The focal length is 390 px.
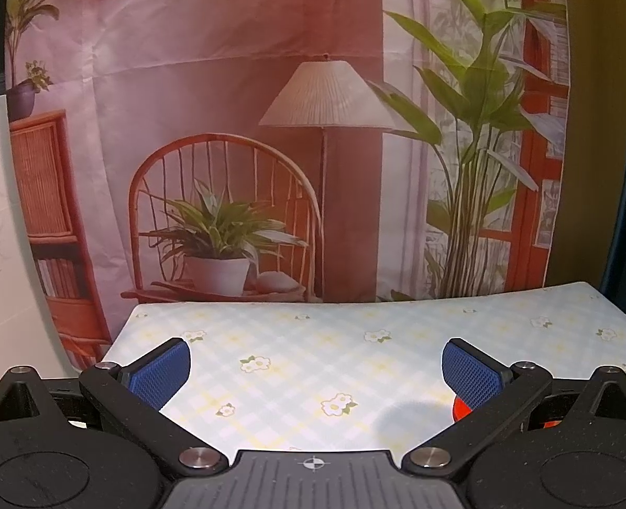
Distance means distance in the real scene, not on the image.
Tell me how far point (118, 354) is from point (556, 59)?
98.6 cm

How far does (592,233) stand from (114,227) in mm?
1128

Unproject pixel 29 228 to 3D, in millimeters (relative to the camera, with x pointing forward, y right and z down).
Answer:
(790, -709, -62)

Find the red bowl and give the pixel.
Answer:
(459, 411)

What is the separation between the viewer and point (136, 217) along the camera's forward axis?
2.540ft

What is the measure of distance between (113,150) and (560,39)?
0.943 meters

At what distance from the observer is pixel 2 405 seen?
6.7 cm

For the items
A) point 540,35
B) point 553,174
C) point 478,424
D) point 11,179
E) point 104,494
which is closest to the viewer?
point 104,494

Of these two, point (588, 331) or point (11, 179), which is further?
point (11, 179)

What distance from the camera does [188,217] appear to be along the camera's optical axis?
770 mm

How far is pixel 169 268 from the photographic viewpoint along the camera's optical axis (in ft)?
2.687

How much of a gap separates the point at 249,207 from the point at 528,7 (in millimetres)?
694

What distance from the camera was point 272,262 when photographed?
0.802 meters

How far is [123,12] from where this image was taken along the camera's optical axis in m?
0.602

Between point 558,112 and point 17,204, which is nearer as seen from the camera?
point 558,112

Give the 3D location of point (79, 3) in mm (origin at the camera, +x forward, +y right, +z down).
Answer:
(587, -492, -525)

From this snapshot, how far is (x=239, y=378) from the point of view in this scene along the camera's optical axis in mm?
546

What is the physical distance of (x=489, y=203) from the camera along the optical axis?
727 mm
